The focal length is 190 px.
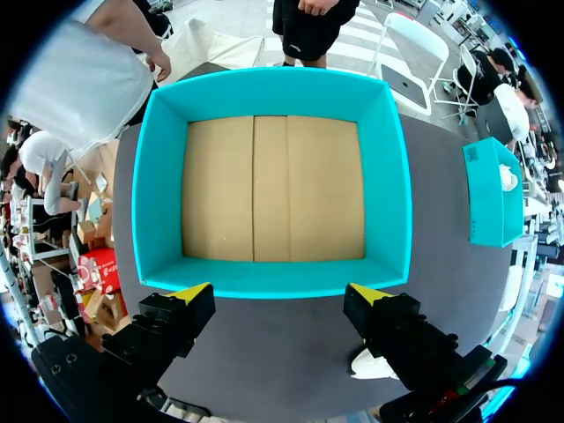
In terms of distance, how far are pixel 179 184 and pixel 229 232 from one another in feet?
0.452

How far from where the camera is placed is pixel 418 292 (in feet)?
1.122

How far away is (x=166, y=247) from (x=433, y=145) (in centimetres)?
64.3

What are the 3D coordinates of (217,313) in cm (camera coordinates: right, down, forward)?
(-13.2, 20.4, 33.7)

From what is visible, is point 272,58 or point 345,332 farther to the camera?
point 272,58

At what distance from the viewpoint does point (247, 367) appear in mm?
338

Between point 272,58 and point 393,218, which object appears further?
point 272,58

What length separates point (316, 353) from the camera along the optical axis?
340mm

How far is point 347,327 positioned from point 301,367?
15.6cm

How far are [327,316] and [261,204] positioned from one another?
0.869ft

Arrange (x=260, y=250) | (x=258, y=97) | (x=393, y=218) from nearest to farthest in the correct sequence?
1. (x=393, y=218)
2. (x=258, y=97)
3. (x=260, y=250)

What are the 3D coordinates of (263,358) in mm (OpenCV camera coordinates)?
(-38, 329, 339)

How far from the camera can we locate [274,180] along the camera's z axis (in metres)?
0.332

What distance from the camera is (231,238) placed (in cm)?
33.1

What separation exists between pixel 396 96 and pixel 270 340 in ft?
3.761

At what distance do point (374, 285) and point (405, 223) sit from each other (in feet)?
0.292

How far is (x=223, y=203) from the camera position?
33.1 cm

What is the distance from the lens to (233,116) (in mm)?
327

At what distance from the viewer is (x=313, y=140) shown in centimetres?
33.2

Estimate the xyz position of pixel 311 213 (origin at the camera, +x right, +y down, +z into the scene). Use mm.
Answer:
(56, -4, 333)

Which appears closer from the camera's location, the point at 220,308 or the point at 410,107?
the point at 220,308

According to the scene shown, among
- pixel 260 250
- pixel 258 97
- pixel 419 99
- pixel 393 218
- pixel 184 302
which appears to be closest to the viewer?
pixel 184 302

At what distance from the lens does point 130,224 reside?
0.336 metres
